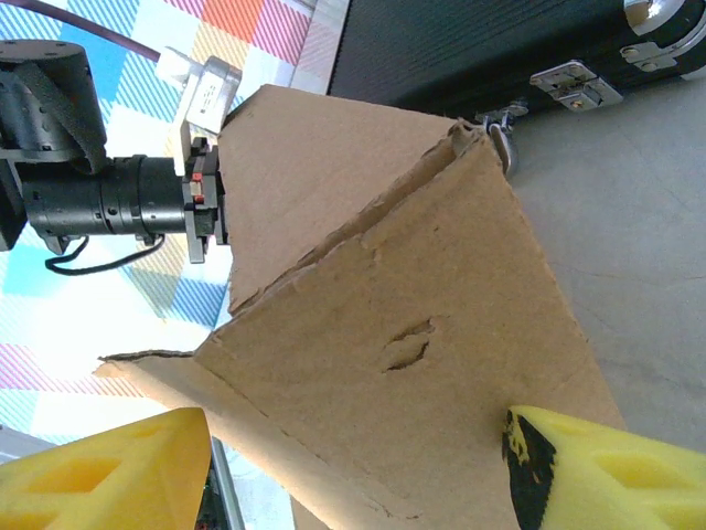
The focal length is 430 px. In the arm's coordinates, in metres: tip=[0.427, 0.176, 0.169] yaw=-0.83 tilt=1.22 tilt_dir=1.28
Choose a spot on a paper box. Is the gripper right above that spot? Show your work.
Paper box: at (400, 311)
Spot straight below the gripper: (354, 430)
Error right in the image ≈ 0.023 m
Error up in the image ≈ 0.019 m
Image right, in the arm's axes = (cos(yaw), sin(yaw)) = (cos(-0.83), sin(-0.83)) = (0.675, -0.738)
Image up, in the arm's axes = (-sin(yaw), cos(yaw)) = (0.738, 0.675)
Move = error right · image right + error up · image up = 0.023 · (0.675, -0.738) + 0.019 · (0.738, 0.675) = (0.030, -0.004) m
Goal = tip + move = (0.427, 0.176) + (0.030, -0.004) = (0.457, 0.172) m
Length of the move = √(0.030² + (-0.004)²) = 0.030 m
Lined up (within 0.02 m)? 0.030 ≥ 0.02, so no
